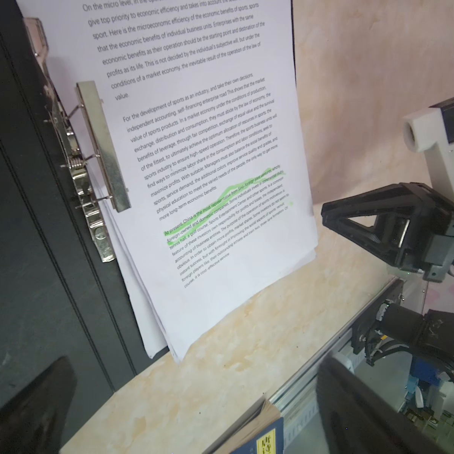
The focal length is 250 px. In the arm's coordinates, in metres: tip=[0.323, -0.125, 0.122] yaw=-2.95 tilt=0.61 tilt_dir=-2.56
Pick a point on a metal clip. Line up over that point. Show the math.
Metal clip: pixel (102, 145)
Where the gripper would land: (107, 267)
Offset right in the picture ≈ -0.002 m
Offset up in the picture ≈ 0.080 m
Picture right, in the arm's axes = (cos(yaw), sin(yaw)) = (cos(-2.95), sin(-2.95)) = (-0.982, -0.190)
Picture up, in the arm's axes = (-sin(yaw), cos(yaw)) = (0.190, -0.982)
Move = offset right × picture right + offset up × picture up = -0.002 × (-0.982, -0.190) + 0.080 × (0.190, -0.982) = (0.017, -0.078) m
Goal = tip + move = (0.323, -0.125) + (0.017, -0.078) = (0.340, -0.203) m
Length of the move = √(0.017² + (-0.078)²) = 0.080 m
Lined up already (within 0.02 m)? 0.080 ≥ 0.02, so no
